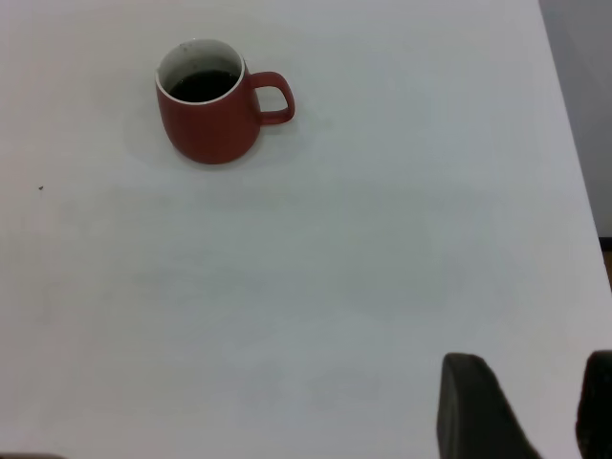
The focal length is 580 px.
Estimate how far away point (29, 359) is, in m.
0.479
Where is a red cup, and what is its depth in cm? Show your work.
Location: (210, 109)
Edge pixels: (179, 45), (253, 144)
Size in pixels = √((253 - 179)² + (144 - 45)²) = 124 px
Actual size ≈ 11.4 cm
Distance = focal length · actual size / size in pixels = 580 · 11.4 / 124 = 53.3 cm
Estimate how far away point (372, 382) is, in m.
0.463
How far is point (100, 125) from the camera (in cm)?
59.4
